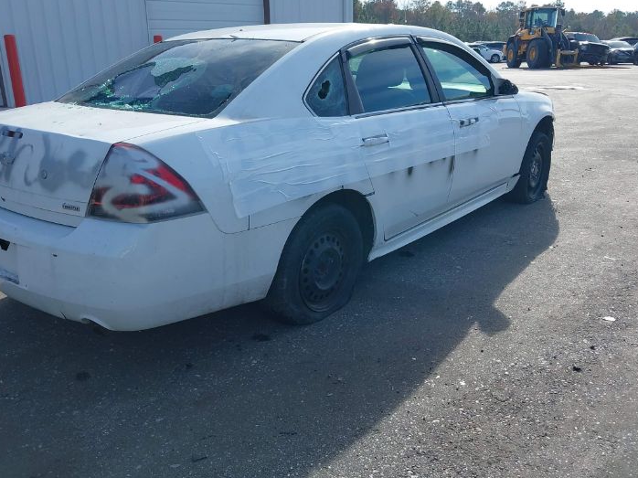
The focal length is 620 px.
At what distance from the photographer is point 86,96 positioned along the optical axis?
3702 millimetres

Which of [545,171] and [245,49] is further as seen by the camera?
[545,171]

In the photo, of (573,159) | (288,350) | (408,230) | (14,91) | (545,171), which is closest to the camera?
(288,350)

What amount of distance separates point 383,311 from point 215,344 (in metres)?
1.03

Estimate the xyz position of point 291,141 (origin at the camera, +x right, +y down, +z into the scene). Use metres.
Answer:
(-0.14, -0.50, 3.18)

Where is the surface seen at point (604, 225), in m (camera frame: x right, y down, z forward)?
(2.45, -0.12, 5.32)

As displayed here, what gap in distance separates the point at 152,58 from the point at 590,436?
326cm

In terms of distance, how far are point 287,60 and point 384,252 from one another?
1361mm

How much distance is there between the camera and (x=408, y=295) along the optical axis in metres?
3.98

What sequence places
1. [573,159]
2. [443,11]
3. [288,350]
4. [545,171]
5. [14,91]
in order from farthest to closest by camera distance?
[443,11] → [14,91] → [573,159] → [545,171] → [288,350]

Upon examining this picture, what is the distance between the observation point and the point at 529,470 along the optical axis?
2403mm

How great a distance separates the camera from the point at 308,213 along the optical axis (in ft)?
10.9

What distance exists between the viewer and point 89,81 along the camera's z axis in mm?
3964

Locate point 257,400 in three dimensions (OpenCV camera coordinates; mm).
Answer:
(-284, 745, 2858)

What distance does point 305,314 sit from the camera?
137 inches

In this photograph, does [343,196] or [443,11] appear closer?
[343,196]

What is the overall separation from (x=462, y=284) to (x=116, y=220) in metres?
2.38

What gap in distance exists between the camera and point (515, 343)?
3358 millimetres

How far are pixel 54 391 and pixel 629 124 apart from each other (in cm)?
1070

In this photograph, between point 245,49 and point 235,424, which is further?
point 245,49

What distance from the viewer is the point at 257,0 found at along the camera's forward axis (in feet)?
44.6

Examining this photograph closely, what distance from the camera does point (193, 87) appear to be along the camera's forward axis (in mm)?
3385

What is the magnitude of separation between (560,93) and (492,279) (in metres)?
14.0
